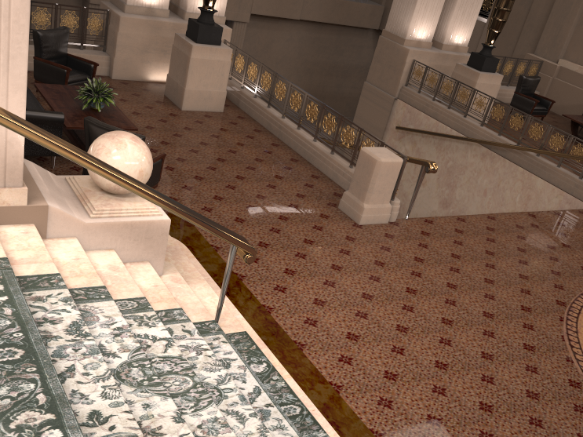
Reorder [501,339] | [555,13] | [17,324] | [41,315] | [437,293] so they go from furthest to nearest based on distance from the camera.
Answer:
[555,13] → [437,293] → [501,339] → [41,315] → [17,324]

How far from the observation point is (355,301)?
256 inches

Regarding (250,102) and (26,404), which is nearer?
(26,404)

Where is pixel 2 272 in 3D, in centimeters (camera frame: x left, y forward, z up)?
(165, 387, -31)

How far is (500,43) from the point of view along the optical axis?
18.4m

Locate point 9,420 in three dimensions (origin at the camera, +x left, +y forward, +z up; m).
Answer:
(1.22, 2.87, -0.87)

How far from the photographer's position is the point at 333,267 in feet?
23.0

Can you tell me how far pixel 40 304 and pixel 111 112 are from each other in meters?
4.81

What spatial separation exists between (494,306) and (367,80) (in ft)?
29.0

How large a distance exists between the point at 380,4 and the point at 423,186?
10002mm

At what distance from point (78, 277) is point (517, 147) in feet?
29.3

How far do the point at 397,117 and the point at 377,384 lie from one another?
9.66 m

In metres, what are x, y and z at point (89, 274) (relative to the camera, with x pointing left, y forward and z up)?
(1.35, 4.56, -0.37)

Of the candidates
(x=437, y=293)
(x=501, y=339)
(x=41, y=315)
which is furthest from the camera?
(x=437, y=293)

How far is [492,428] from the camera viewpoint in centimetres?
523

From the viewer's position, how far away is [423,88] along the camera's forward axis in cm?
1463

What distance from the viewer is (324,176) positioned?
9.31 metres

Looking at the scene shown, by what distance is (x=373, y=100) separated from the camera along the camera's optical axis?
14.8 metres

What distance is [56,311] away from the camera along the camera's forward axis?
153 inches

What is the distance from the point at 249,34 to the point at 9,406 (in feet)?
60.3

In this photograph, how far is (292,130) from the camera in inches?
396

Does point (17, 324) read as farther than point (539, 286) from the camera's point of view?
No
